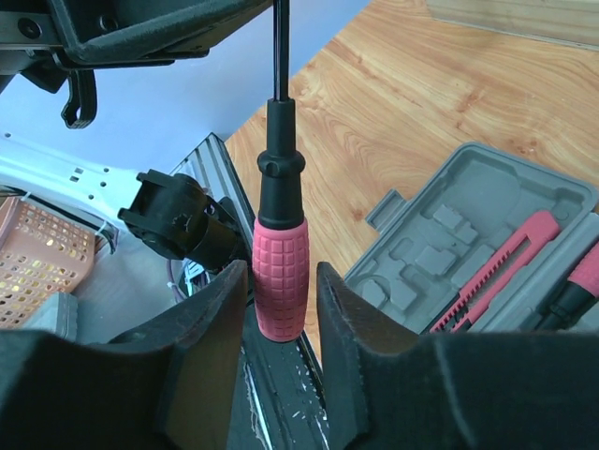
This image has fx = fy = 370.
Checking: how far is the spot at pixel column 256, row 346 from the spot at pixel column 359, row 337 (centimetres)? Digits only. 34.9
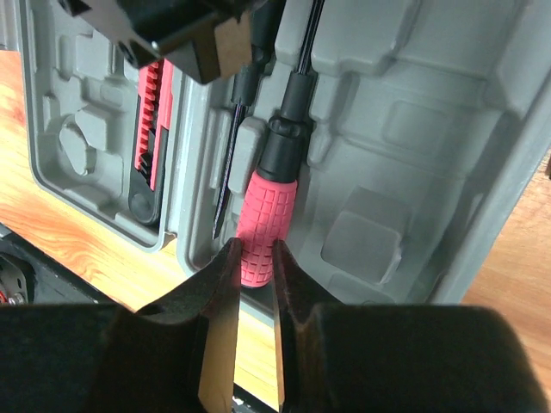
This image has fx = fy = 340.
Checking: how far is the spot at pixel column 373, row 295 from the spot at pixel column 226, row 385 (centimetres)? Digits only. 7.9
